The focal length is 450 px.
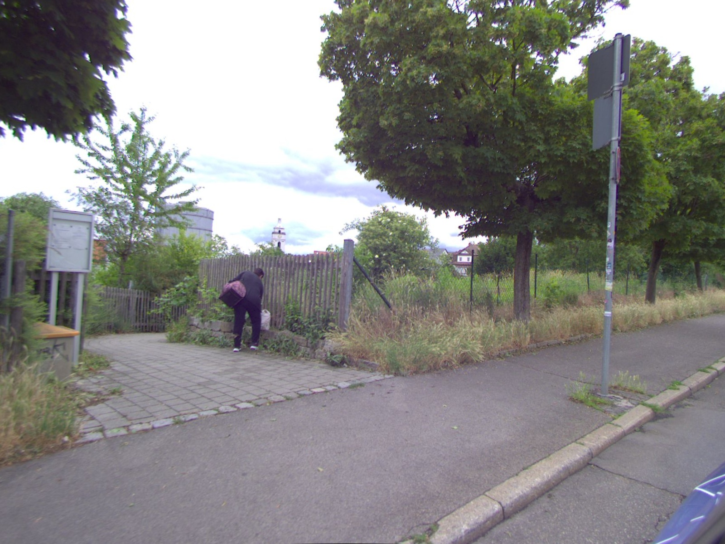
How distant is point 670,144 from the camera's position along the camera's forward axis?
11.7 m

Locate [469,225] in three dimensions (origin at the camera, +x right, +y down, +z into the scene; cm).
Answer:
(242, -100, 1028)

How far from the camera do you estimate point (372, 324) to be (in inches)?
279

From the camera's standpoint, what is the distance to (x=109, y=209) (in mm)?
13668

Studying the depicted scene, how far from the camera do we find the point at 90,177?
15252mm

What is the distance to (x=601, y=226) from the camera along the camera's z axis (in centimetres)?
784

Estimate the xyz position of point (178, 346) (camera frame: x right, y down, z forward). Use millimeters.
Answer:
(-3733, 1450, 9049)

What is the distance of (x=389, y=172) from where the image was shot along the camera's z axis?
863cm

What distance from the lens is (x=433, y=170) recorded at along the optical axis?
25.2 ft

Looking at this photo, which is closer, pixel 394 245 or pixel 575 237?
pixel 575 237

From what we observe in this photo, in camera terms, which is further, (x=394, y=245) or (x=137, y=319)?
(x=394, y=245)

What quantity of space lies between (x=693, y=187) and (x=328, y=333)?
1004 cm

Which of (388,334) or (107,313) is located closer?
(388,334)

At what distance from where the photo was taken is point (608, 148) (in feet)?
22.3

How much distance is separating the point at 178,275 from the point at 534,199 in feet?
39.6

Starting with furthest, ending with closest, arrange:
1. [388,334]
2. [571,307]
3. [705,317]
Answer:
[705,317]
[571,307]
[388,334]

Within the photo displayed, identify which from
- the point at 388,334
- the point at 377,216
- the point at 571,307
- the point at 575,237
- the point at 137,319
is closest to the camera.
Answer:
the point at 388,334

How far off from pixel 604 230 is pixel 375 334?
15.1 feet

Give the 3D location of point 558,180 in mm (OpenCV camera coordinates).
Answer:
(3151, -1424, 7323)

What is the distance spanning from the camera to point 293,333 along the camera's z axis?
738 centimetres

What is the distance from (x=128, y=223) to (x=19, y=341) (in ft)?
33.5

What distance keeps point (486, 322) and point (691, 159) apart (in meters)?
7.85

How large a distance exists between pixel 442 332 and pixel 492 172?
2781mm
